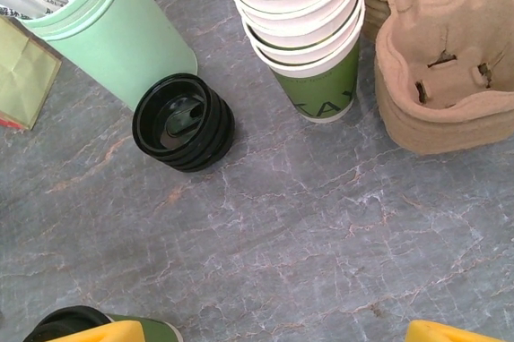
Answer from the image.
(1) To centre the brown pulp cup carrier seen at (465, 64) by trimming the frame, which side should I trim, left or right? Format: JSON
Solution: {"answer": "left"}
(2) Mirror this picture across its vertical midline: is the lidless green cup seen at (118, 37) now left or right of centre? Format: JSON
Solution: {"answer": "right"}
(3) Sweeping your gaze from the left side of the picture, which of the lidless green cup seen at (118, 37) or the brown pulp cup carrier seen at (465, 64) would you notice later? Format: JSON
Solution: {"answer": "the brown pulp cup carrier"}
